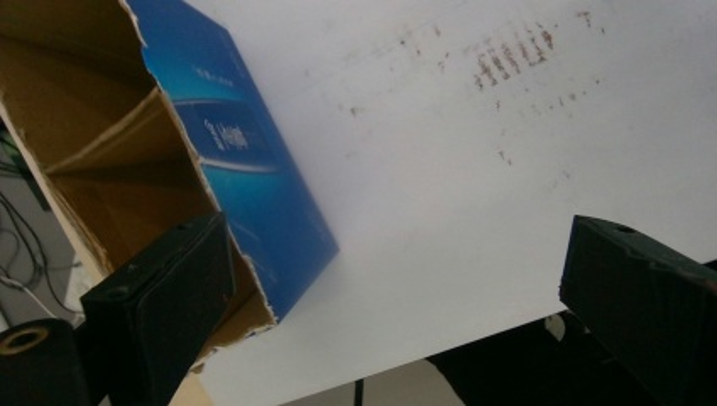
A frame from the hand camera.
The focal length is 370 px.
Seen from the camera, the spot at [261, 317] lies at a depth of 242 mm.
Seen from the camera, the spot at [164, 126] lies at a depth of 251 mm.
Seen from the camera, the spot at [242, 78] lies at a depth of 335 mm.
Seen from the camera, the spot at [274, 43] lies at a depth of 353 mm.
